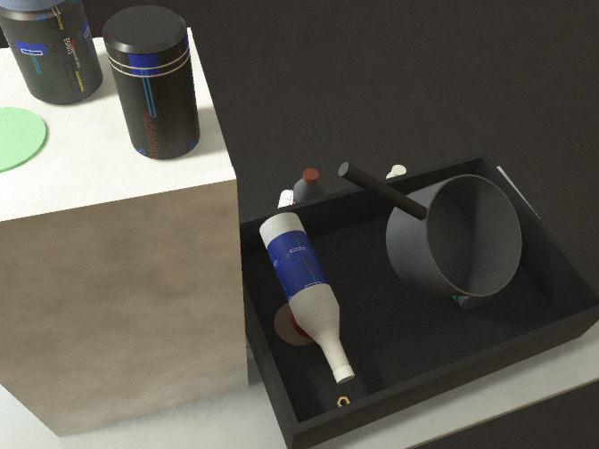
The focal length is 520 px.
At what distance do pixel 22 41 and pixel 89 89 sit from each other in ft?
0.248

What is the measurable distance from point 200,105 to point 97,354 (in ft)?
1.141

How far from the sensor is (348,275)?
105.3 cm

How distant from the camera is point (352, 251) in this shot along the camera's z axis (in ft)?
3.574

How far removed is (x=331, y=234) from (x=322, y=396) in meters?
0.350

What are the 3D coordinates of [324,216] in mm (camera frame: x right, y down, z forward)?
(50, -17, 1057)

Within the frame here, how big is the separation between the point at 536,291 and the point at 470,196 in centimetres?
28.2

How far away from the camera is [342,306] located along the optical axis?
3.313ft

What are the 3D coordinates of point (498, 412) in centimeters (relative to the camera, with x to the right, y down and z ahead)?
(34.6, 32.7, 90.3)

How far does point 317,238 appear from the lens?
110.5 centimetres

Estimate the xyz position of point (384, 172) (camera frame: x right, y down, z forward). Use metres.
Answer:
(0.411, -0.251, 2.509)

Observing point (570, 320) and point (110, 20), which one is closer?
point (110, 20)

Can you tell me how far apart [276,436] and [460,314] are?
1.378ft

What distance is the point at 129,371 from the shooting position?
0.725 m

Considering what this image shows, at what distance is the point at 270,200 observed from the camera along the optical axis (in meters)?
2.363

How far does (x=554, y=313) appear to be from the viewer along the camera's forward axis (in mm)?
1027

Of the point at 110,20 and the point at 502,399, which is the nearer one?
the point at 110,20

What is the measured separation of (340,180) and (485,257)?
154.5cm

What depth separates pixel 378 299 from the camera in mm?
1023

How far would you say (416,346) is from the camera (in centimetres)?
96.6
